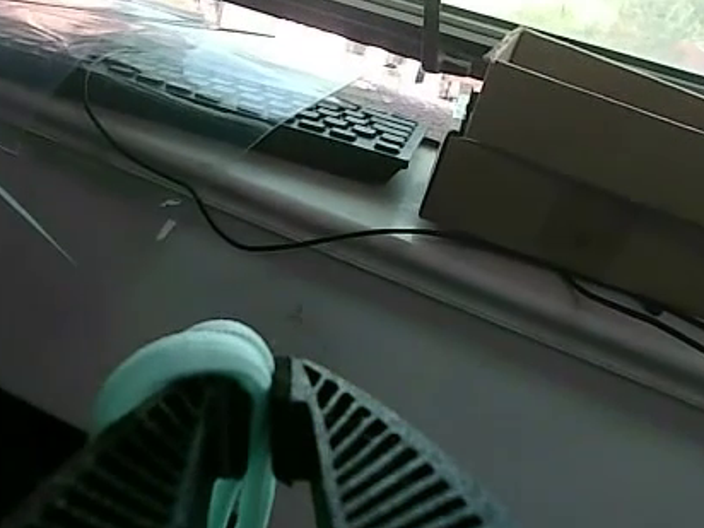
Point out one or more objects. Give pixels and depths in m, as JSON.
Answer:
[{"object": "keyboard", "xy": [269, 105], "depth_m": 0.459}]

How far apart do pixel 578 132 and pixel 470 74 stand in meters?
0.417

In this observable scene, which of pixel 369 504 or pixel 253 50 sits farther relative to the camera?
pixel 253 50

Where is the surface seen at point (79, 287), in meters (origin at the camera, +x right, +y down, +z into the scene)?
(-0.187, 0.016, 0.522)

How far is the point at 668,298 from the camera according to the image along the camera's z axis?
0.387m

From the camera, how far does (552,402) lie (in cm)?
40.5

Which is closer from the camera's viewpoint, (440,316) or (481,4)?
(440,316)

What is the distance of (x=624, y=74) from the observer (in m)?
0.480

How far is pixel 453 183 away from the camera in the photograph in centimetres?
38.7

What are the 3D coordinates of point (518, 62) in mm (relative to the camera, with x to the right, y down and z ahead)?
(108, -132, 507)

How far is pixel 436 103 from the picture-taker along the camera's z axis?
0.604 m

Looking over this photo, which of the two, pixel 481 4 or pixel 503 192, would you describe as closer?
pixel 503 192

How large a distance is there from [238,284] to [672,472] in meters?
0.255

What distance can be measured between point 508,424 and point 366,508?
340 millimetres

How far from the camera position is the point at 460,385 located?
424mm

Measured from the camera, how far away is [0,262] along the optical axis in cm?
54.8

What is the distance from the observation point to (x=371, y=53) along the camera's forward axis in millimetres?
785

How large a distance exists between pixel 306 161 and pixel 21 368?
0.300 metres
